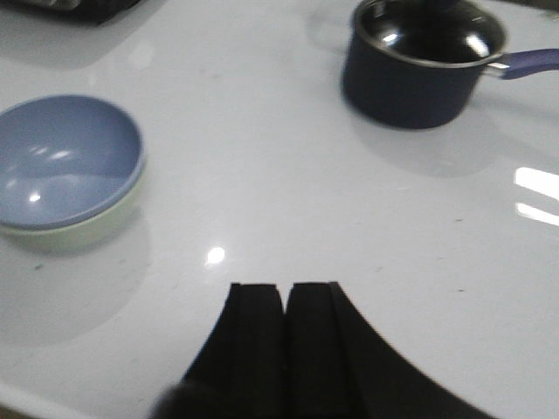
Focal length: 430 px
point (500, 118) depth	54.3 cm
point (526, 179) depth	47.3 cm
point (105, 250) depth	37.3 cm
